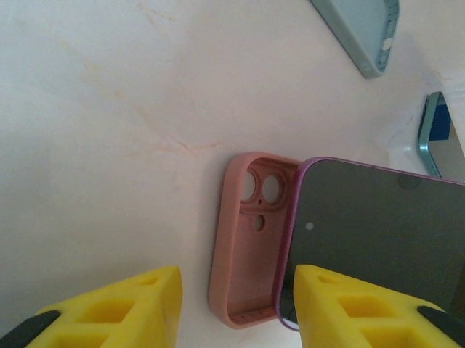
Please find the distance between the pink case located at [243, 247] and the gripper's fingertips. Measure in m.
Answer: 0.034 m from the fingertips.
